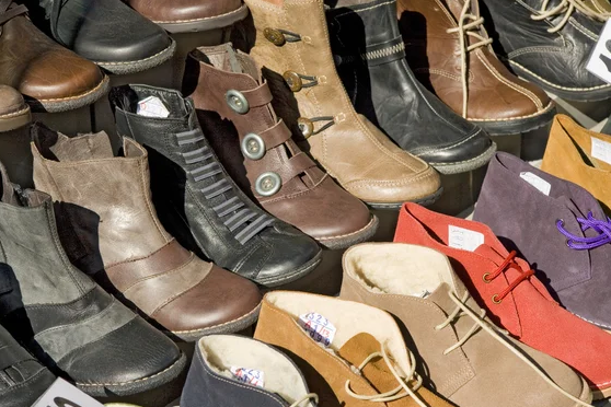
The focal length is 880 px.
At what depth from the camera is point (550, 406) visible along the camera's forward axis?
1814 millimetres

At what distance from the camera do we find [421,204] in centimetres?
244

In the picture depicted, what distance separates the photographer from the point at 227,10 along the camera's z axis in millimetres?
2385

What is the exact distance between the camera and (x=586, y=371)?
6.43 ft

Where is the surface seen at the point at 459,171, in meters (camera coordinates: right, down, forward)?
(0.45, -0.10, 2.59)

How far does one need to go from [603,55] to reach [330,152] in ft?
2.90

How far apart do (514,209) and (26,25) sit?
1332 mm

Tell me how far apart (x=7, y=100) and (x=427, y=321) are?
40.9 inches

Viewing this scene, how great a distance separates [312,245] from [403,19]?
107 cm

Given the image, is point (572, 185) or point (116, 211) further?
point (572, 185)

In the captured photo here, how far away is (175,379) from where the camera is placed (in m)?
1.81

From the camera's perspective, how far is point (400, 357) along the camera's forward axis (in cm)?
172

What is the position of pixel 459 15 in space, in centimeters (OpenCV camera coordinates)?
(51, -62, 291)

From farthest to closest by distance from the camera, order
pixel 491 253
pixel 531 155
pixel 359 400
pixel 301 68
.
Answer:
pixel 531 155 > pixel 301 68 > pixel 491 253 > pixel 359 400

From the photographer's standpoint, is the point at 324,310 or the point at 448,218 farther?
the point at 448,218

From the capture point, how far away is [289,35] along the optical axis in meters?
2.37

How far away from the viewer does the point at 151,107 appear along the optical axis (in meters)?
2.11

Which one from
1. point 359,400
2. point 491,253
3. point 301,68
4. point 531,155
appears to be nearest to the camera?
point 359,400

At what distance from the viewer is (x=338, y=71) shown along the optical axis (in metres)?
2.61

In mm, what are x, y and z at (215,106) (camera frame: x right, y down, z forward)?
(-230, -247, 2239)

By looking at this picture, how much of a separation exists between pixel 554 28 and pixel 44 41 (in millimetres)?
1830

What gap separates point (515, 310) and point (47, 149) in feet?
3.63

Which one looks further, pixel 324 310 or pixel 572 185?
pixel 572 185
